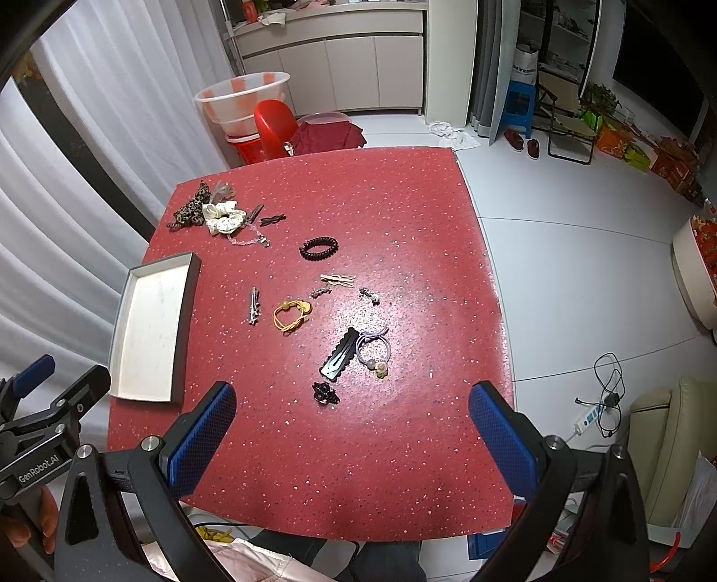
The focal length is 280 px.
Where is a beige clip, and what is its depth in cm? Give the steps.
Location: (339, 280)
Endpoints: (321, 280), (354, 281)
Size in pixels = √((354 − 321)² + (281 − 280)²) = 33 px
True size ≈ 5.2 cm
Depth = focal length × true size ÷ size in pixels = 280 × 5.2 ÷ 33 = 44.1 cm
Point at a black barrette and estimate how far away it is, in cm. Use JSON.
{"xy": [339, 354], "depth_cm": 38.2}
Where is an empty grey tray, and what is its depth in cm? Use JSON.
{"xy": [149, 332], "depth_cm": 44.1}
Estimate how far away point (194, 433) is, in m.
0.074
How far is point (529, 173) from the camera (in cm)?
125.0
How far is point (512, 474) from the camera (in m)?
0.066
